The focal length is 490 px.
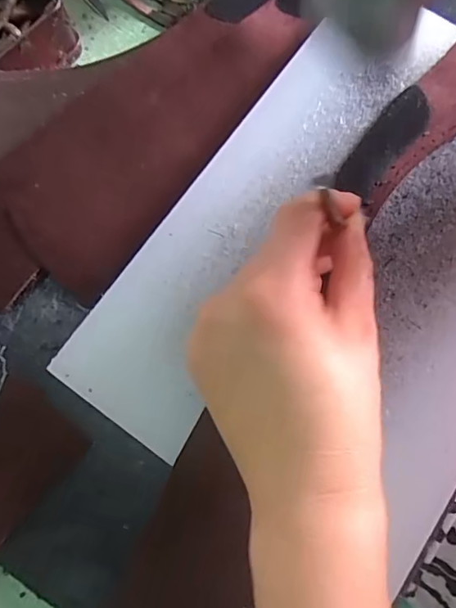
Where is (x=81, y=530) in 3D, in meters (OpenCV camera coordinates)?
(-0.075, 0.117, 0.266)

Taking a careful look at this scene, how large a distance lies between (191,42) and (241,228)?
0.130m

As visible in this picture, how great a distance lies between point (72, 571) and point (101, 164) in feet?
0.726

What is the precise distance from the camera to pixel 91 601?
25.9cm

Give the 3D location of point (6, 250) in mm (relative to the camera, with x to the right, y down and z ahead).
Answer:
(-125, -31, 288)

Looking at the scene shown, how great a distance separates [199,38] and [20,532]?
0.977ft

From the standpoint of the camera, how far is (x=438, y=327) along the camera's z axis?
247mm

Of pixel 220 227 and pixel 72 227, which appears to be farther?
pixel 72 227

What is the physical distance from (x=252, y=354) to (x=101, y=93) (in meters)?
0.215

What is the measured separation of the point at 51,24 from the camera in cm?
31.3

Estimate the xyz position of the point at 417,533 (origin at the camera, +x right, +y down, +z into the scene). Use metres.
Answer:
(0.088, 0.105, 0.224)

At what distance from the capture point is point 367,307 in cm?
19.5

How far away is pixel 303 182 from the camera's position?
264 mm

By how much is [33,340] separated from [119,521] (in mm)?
109

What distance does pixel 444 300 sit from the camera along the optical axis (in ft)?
0.820

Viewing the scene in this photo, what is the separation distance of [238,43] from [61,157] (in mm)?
128

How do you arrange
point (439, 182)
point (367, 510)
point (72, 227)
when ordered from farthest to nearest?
point (72, 227)
point (439, 182)
point (367, 510)

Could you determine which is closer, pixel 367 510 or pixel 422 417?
pixel 367 510

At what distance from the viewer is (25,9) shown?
1.064 feet

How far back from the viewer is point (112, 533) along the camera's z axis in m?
0.265

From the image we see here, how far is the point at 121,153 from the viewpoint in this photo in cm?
29.3

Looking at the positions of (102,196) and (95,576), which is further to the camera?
(102,196)

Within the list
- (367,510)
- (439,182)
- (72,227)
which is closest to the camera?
(367,510)
